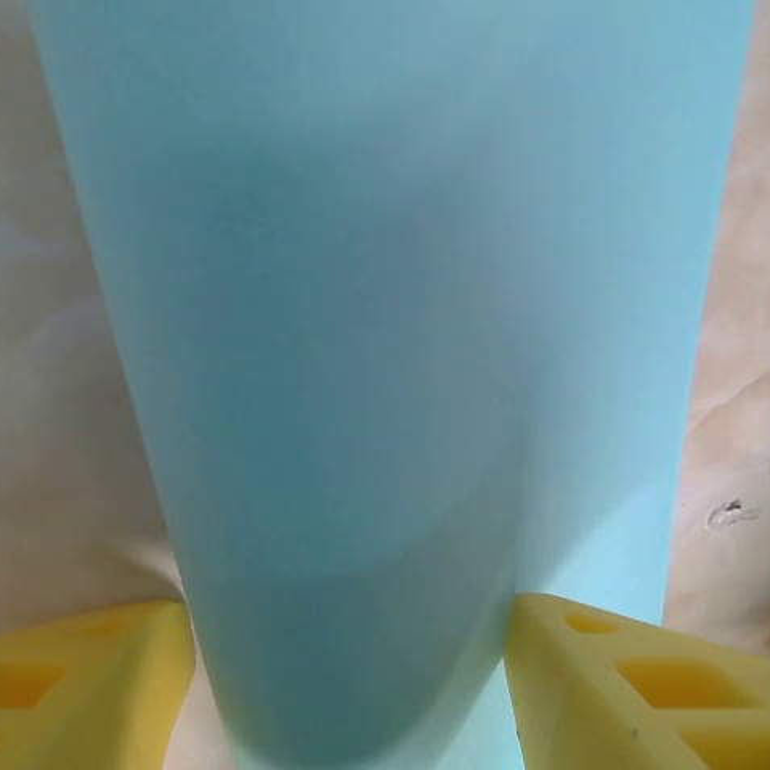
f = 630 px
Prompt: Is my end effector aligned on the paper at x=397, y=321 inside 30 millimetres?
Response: No

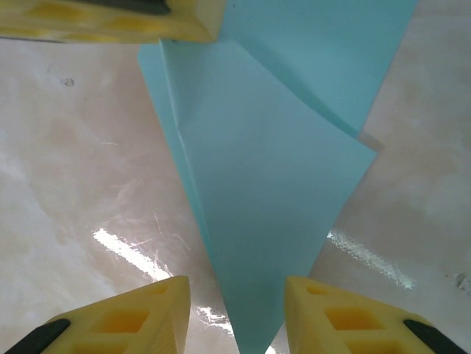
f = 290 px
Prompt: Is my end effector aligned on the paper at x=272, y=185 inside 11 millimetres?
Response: No

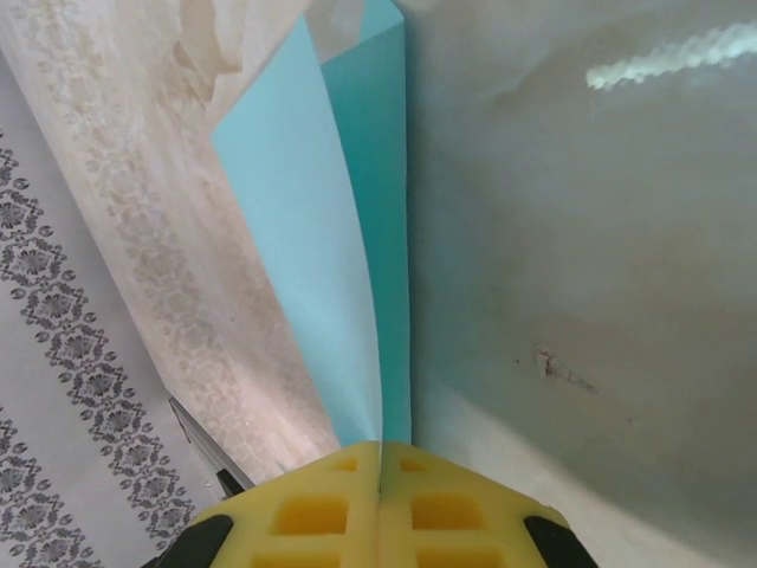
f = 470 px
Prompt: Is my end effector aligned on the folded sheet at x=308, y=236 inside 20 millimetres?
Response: No

